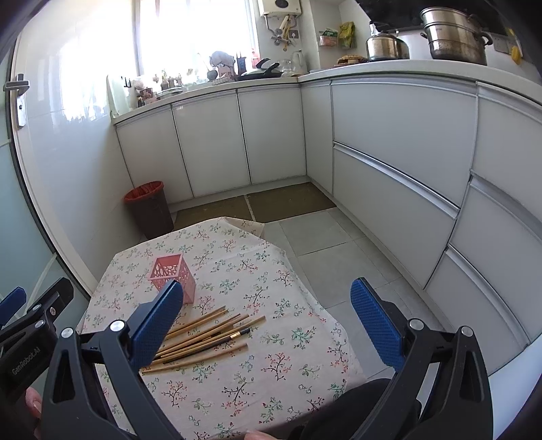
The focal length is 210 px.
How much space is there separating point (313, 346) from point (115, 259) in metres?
0.691

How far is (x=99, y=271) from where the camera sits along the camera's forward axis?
67.2 centimetres

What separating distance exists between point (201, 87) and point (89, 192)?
122.9cm

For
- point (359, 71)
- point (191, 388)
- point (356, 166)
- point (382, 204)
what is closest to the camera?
point (191, 388)

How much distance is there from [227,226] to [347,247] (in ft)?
1.832

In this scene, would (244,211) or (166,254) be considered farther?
(244,211)

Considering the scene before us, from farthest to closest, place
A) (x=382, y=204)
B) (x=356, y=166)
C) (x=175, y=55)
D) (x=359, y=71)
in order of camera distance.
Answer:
(x=175, y=55) > (x=356, y=166) > (x=382, y=204) > (x=359, y=71)

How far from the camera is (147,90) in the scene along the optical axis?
49.95 inches

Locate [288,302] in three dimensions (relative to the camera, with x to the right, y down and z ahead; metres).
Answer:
(0.045, 0.169, 0.421)

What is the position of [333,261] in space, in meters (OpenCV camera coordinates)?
(0.282, 0.162, 0.853)

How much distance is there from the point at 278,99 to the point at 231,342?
4.137ft

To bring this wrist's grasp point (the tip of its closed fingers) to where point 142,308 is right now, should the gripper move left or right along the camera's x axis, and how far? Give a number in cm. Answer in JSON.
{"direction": "left", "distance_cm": 6.0}

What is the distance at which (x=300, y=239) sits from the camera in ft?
3.280

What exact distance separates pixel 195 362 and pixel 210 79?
185.7 cm

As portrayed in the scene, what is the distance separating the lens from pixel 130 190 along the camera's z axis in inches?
44.36

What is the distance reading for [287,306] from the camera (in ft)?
1.357

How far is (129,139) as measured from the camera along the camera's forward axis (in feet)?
3.326

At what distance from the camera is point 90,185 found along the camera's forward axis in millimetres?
705

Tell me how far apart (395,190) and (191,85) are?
5.534ft

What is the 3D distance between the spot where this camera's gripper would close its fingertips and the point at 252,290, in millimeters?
355

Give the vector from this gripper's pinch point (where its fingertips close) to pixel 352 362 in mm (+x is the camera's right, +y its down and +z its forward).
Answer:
(147, 206, 154)

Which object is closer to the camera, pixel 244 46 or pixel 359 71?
pixel 359 71

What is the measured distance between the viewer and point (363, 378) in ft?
0.838

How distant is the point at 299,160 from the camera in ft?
4.524

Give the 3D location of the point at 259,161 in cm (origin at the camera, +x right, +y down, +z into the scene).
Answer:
(-5.1, -40.5, 132.0)

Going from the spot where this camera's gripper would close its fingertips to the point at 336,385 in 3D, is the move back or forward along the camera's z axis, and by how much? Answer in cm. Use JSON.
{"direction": "forward", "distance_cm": 12.8}

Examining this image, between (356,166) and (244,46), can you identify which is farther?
(244,46)
